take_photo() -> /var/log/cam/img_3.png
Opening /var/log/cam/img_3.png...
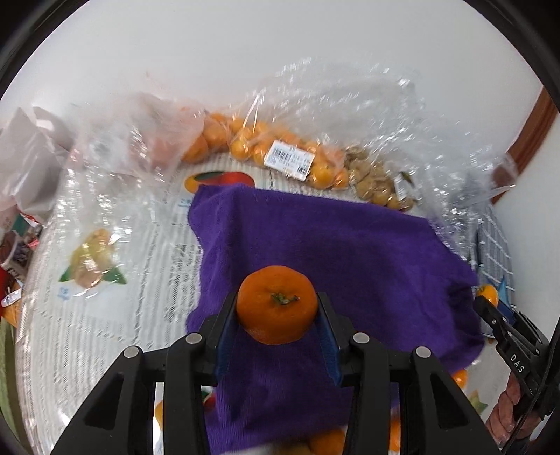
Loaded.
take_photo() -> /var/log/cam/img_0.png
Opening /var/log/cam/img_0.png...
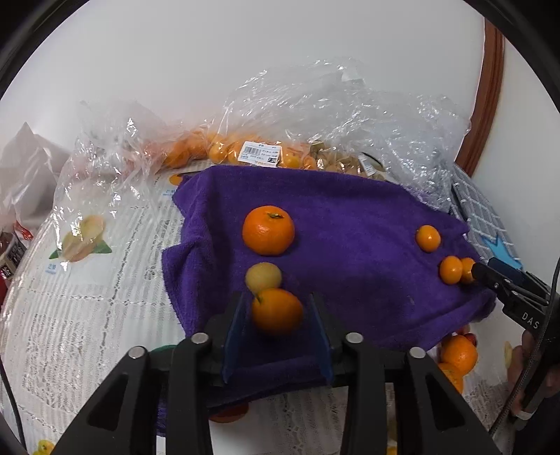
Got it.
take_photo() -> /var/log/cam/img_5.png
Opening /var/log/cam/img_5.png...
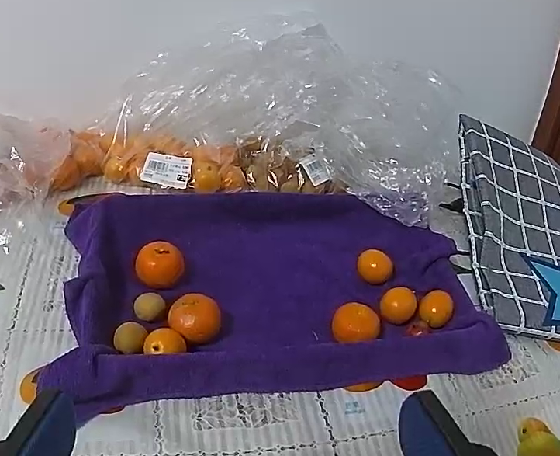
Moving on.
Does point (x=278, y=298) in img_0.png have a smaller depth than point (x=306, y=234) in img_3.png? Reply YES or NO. YES
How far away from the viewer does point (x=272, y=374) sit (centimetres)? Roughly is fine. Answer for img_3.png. 15 cm
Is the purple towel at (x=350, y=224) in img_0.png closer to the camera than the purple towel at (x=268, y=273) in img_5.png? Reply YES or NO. YES
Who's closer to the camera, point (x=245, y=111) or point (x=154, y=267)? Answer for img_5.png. point (x=154, y=267)
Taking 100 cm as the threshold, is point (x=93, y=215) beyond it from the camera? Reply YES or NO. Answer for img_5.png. NO
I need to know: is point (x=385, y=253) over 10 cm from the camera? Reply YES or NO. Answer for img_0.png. YES
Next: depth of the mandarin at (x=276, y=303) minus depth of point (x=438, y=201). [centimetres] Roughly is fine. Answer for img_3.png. -16 cm
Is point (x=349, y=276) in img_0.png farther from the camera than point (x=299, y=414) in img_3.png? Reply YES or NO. YES
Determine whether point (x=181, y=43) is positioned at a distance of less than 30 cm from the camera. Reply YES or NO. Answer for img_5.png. NO
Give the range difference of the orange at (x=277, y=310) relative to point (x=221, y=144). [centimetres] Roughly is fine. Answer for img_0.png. -18 cm
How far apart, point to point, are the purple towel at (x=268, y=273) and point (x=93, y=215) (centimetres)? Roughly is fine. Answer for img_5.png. 18 cm
